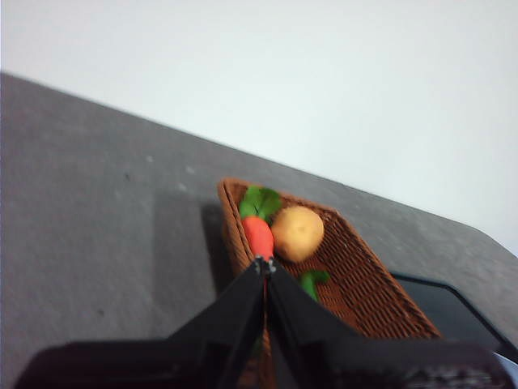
**Bucketing x into two bins where bin 0 is the left half, which does the part of the brown wicker basket @ (362, 293) fall in, column 0 or column 1?
(A) column 1
(B) column 0**
(A) column 1

**What sign is the brown wicker basket @ (362, 293)'s horizontal offset from centre if rightward counts as positive, positive or negative?
(A) positive
(B) negative**
(A) positive

